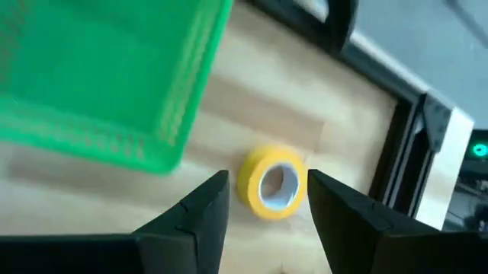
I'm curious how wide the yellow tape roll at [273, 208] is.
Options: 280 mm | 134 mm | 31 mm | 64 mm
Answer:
64 mm
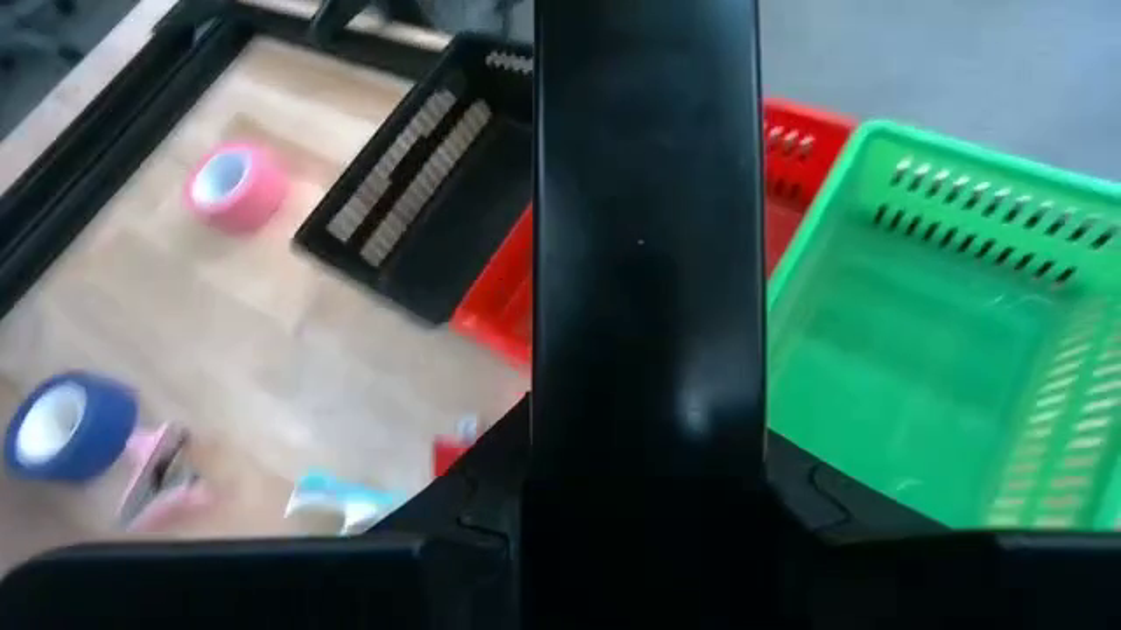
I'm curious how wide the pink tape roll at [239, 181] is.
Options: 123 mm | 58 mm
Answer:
58 mm
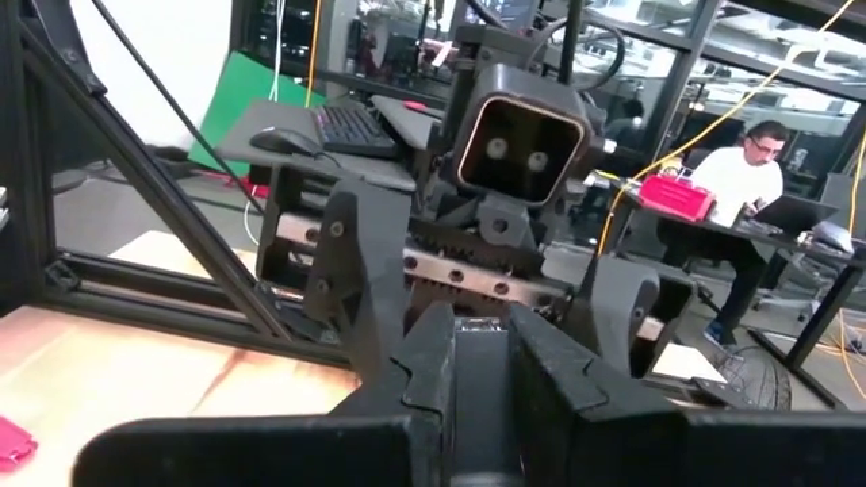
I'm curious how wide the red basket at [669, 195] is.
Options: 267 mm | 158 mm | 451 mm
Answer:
158 mm
